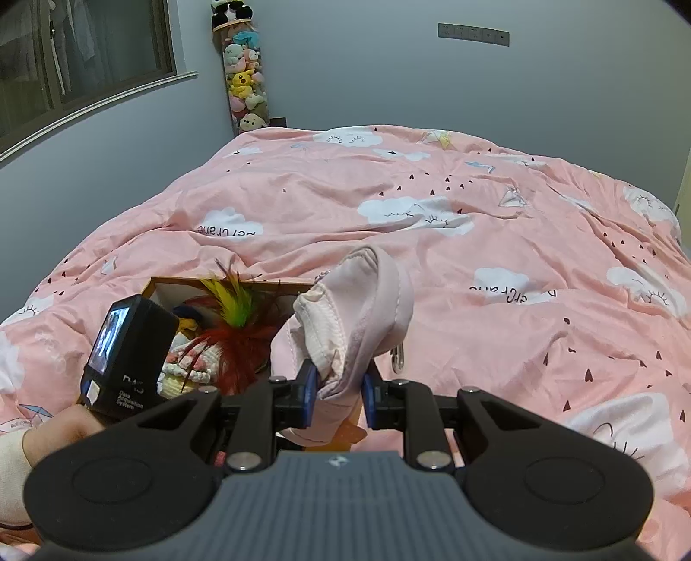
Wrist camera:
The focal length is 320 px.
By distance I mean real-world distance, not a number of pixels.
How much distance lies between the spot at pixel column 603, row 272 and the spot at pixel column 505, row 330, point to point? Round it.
0.33 m
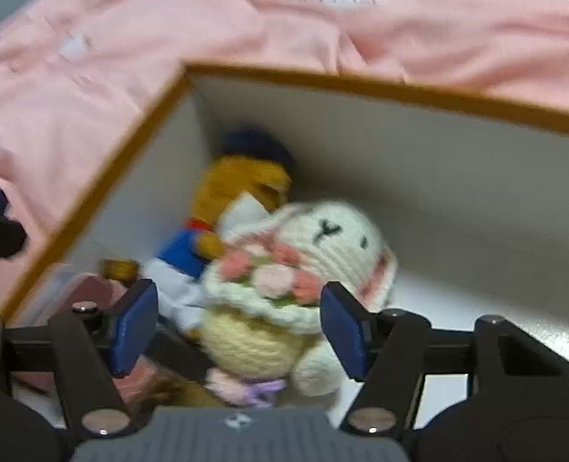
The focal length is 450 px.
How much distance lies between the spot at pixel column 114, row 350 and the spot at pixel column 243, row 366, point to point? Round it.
0.12 m
